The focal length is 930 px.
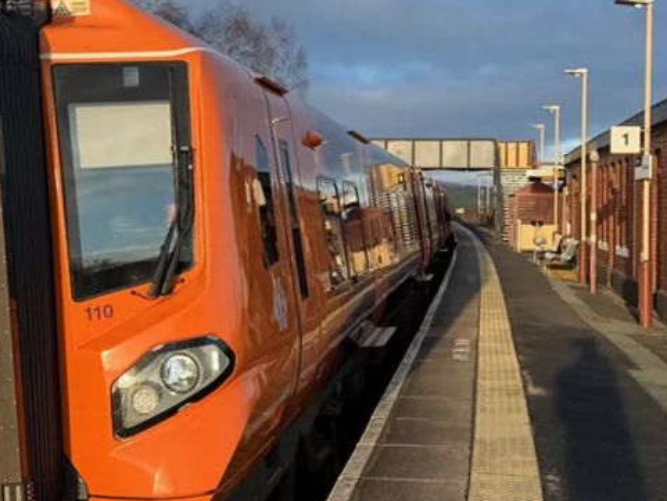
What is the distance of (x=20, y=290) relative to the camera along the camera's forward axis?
3.09 meters

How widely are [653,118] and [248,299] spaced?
16.0 metres

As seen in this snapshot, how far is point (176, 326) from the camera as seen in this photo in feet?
10.8

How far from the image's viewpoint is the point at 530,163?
65.2 meters

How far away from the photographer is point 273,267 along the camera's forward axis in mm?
4175

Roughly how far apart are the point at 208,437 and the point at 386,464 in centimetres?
303

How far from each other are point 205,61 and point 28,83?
26.9 inches

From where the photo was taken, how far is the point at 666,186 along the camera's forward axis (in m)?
17.7

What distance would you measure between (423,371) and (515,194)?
36471 millimetres

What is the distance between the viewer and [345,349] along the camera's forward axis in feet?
22.5

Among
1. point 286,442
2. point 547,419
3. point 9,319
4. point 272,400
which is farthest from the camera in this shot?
point 547,419

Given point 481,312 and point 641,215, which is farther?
point 641,215

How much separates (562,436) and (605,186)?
1928cm

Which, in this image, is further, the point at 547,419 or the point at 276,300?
the point at 547,419

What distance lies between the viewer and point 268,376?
383cm

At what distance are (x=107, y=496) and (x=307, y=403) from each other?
81.9 inches

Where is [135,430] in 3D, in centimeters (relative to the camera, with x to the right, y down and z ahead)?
(-71, 64, 327)

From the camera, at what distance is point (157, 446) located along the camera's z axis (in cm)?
323

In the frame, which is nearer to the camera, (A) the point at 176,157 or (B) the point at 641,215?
(A) the point at 176,157

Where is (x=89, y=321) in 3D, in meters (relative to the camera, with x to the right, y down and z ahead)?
(-0.90, 0.26, 3.38)

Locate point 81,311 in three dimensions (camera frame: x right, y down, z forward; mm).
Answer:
(-934, 226, 3391)

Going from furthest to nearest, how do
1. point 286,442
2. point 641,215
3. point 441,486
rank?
point 641,215 > point 441,486 > point 286,442

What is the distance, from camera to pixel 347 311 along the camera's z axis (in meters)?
6.61
